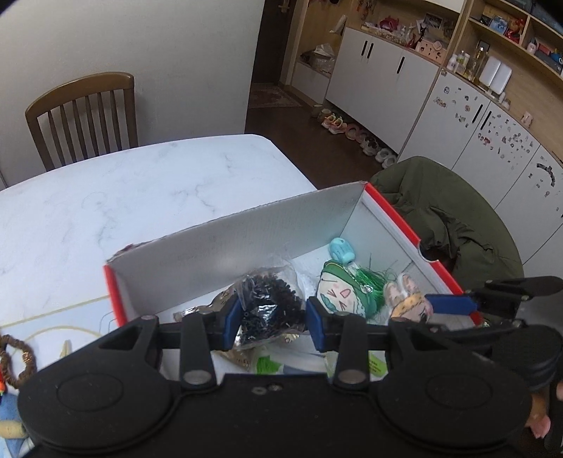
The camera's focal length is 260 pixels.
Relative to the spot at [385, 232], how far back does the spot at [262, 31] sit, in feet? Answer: Close to 5.8 feet.
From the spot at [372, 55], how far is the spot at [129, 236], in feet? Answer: It's about 7.0 feet.
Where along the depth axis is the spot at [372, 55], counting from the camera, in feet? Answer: 5.2 feet from the camera.
